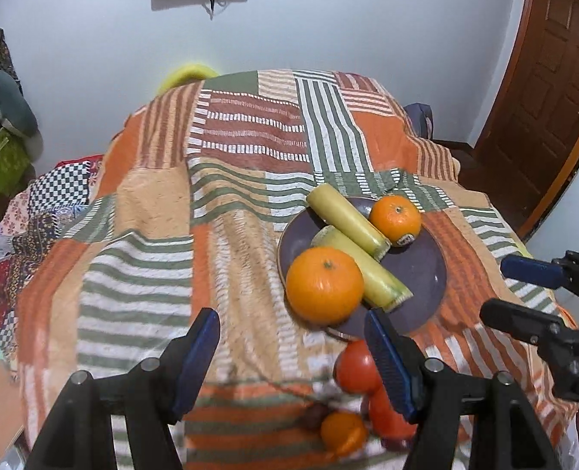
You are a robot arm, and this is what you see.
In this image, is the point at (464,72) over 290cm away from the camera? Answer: no
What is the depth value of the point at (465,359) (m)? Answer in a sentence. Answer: From the lens, the point at (465,359) is about 0.196m away.
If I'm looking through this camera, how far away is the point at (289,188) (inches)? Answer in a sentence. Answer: From the lens, the point at (289,188) is about 14.3in away.
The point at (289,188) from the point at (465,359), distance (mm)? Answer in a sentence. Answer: A straight line from the point at (289,188) to the point at (465,359) would be 305mm long.
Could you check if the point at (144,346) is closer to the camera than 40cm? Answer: yes
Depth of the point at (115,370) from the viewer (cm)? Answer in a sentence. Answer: From where the picture was taken, the point at (115,370) is about 18.2cm away.
